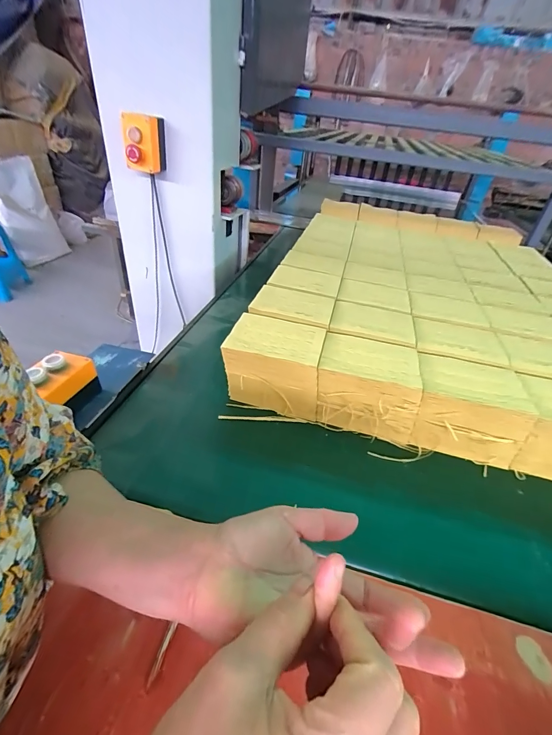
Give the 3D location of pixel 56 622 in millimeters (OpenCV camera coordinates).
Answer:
(-224, 260, 346)

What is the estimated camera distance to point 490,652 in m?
0.363

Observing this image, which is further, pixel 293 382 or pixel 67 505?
pixel 293 382

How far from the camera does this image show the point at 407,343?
0.615 meters

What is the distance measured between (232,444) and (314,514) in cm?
30.7

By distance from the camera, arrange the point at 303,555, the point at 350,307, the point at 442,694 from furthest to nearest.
1. the point at 350,307
2. the point at 442,694
3. the point at 303,555

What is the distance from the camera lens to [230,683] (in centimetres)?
14.7

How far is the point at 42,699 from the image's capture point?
30.2 centimetres

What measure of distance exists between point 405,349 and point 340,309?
0.522ft

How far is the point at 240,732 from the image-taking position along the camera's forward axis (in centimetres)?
13.3

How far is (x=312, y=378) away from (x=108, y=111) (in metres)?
0.808

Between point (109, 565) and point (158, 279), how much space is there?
3.042ft

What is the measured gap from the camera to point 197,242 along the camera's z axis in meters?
0.930

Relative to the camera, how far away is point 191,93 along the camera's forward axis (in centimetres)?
73.0

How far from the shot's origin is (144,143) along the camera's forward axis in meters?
0.753

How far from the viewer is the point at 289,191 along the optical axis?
2.006 meters

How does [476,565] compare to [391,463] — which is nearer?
[476,565]

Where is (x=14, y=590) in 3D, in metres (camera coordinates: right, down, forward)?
(-0.160, 0.136, 0.207)

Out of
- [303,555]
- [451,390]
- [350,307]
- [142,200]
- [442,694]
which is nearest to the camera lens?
[303,555]

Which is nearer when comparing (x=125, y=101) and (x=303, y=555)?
(x=303, y=555)

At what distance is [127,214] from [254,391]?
0.696 metres

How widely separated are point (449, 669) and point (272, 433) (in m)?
0.399

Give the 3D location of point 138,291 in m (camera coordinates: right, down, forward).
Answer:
(-0.431, -0.238, 1.067)
